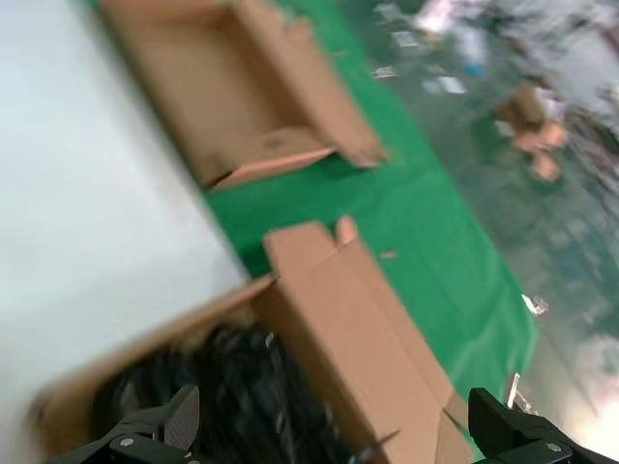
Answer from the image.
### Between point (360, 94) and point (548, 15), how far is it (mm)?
5706

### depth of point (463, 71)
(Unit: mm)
3924

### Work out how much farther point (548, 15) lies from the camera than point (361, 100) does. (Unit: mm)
4137

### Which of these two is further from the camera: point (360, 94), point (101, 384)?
point (360, 94)

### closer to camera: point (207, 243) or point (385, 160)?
point (207, 243)

